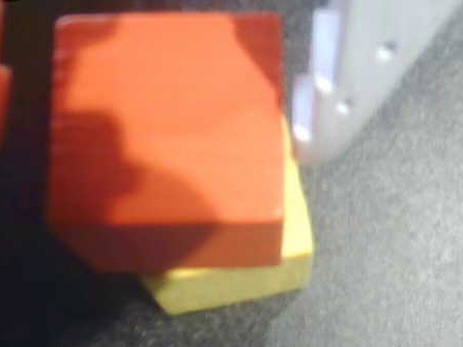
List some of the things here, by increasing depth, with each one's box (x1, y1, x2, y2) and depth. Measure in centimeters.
1. red block: [48, 13, 284, 272]; 9.3 cm
2. yellow block: [142, 138, 314, 315]; 12.6 cm

